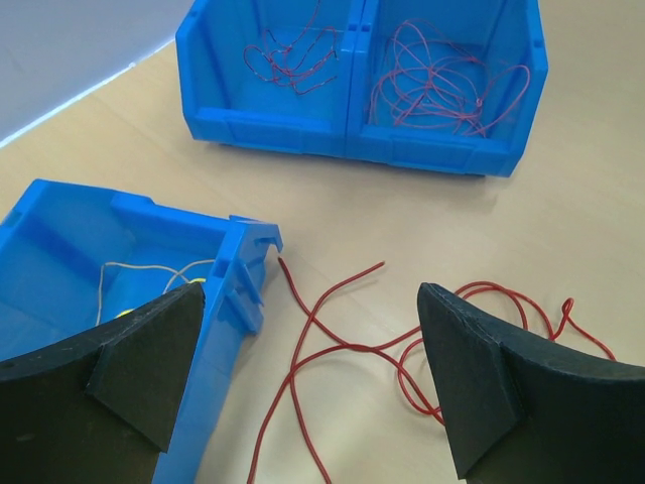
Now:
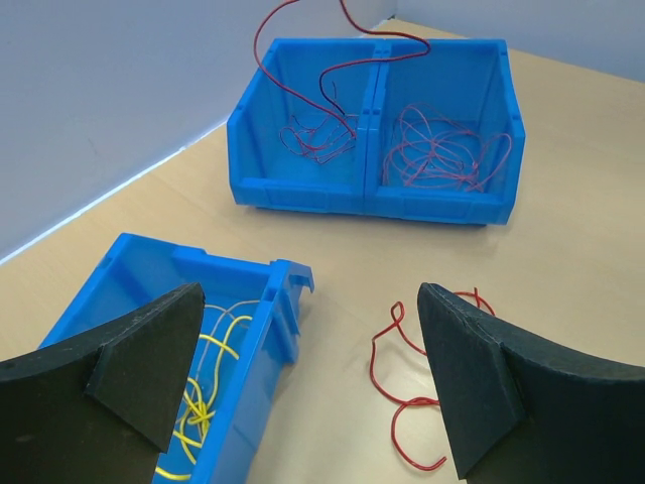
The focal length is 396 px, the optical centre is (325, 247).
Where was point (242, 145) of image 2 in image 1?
[197, 65]
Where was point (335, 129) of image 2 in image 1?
[316, 48]
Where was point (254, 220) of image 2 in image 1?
[216, 158]
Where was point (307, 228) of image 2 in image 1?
[279, 171]
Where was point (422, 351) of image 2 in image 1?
[404, 322]
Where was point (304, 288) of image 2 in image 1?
[271, 247]
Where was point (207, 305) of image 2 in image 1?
[156, 265]
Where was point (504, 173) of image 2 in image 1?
[515, 116]
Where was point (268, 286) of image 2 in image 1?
[220, 256]
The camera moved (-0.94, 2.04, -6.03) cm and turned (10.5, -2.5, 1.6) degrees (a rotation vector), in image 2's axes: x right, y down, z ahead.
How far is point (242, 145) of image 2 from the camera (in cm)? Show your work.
In image 1: (197, 65)
Lens distortion: small
Without the rotation = (197, 65) rotated by (-10.5, 2.5, -1.6) degrees = (219, 152)
Shift in x = 219 − 242 = -23 px
Pixels from centre = 219 − 325 = -106 px
Depth = (focal length × move right − pixels from centre × move ahead) ÷ shift = (396 × (-0.94) − (-106) × (-6.03)) ÷ (-23) = (-372.24 − 639.18) ÷ (-23) = -1011.42 ÷ (-23) = 44.0 cm
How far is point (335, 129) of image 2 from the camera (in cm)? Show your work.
In image 1: (316, 48)
Lens distortion: small
Without the rotation = (316, 48) rotated by (-10.5, 2.5, -1.6) degrees = (329, 132)
Shift in x = 329 − 335 = -6 px, too small to triangulate
Estimated depth ≈ 57.8 cm
